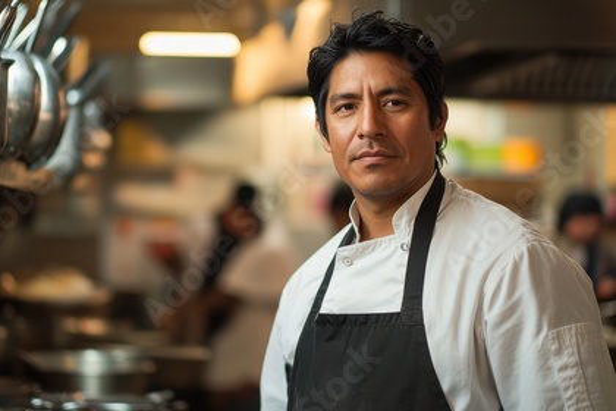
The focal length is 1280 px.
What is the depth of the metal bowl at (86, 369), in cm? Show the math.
Edges: (32, 374), (155, 368)
True span ~ 33.7 cm
Apparent span = sqrt((155 - 32)**2 + (374 - 368)**2) = 123 px
Distance = focal length * true span / apparent span = 1280 * 33.7 / 123 = 350.7 cm
